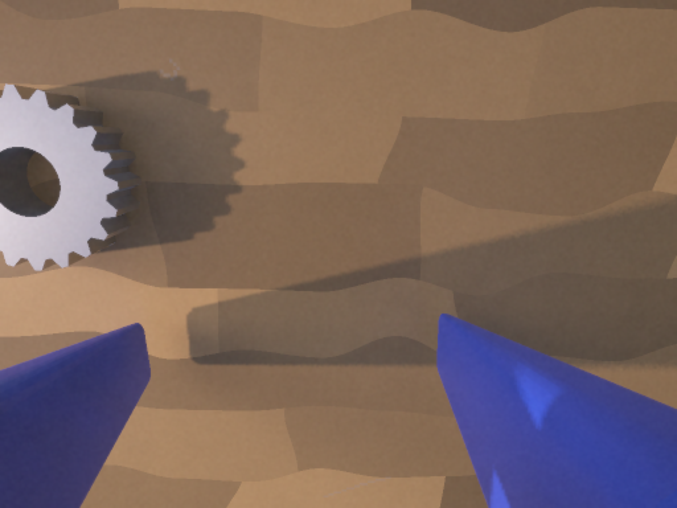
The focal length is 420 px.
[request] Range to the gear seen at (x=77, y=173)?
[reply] 0.087 meters
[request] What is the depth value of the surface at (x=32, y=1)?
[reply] 0.089 meters
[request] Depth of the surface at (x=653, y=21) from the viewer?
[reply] 0.093 meters
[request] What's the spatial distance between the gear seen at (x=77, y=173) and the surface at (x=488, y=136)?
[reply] 0.090 meters
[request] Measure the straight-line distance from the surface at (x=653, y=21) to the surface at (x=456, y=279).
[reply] 0.071 meters
